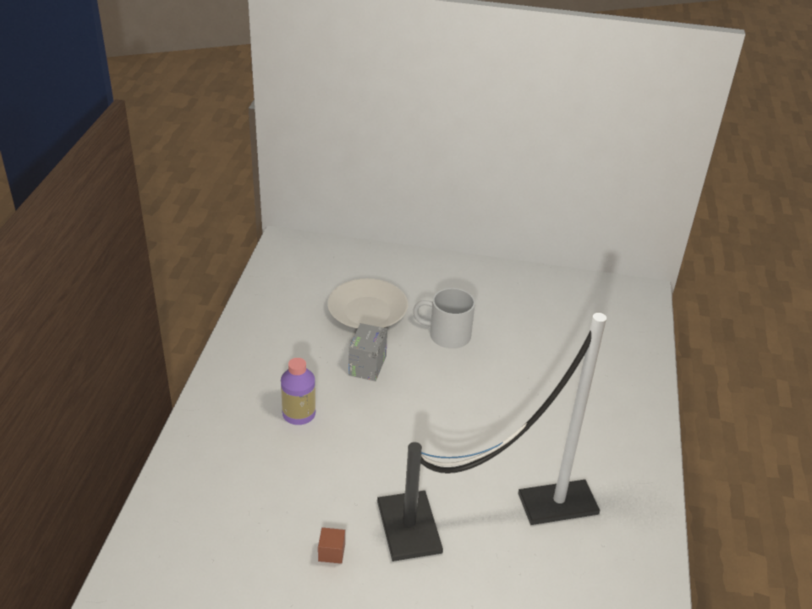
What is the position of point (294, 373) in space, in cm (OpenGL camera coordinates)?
(-18.8, -11.6, -162.7)

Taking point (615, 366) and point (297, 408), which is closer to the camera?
point (297, 408)

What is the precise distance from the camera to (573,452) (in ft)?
4.863

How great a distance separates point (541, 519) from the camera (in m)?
1.532

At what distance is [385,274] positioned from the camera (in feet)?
6.661

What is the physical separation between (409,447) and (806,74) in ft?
13.236

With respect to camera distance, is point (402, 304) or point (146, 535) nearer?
point (146, 535)

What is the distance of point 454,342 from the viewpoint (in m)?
1.848

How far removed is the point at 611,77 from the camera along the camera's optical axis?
1796 mm

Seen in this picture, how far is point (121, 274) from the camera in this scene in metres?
2.149

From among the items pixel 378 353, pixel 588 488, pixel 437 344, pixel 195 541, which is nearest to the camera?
pixel 195 541

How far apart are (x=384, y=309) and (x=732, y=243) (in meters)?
2.048

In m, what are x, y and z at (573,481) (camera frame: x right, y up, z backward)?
(0.277, -0.293, -1.593)

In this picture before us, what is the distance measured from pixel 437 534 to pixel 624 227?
0.819m

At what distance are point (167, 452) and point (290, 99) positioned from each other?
0.754 meters

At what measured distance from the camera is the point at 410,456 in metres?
1.406

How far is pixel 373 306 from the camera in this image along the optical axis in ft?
6.364
